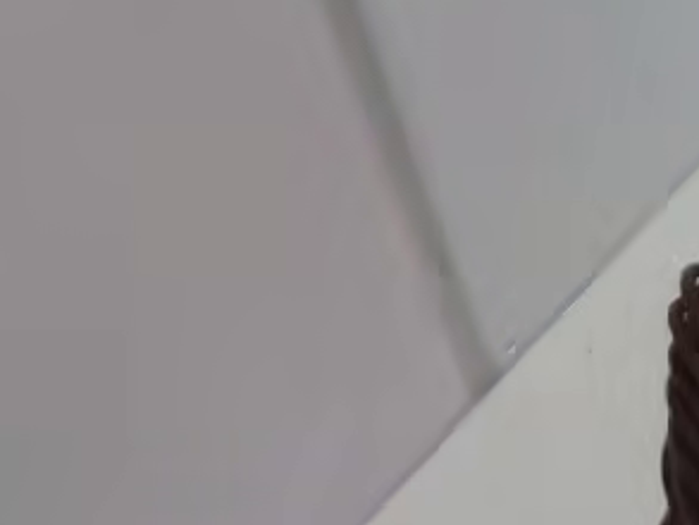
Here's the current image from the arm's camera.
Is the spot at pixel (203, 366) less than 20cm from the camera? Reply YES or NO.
NO
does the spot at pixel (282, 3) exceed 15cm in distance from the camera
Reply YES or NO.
YES
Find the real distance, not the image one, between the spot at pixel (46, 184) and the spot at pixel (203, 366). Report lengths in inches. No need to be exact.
Close to 3in.
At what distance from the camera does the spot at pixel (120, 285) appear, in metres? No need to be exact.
The spot at pixel (120, 285) sits about 0.34m away.
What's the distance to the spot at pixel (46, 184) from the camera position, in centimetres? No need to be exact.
Maybe 31cm.
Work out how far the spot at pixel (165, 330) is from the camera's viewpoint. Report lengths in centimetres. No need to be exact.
Roughly 36cm from the viewpoint.
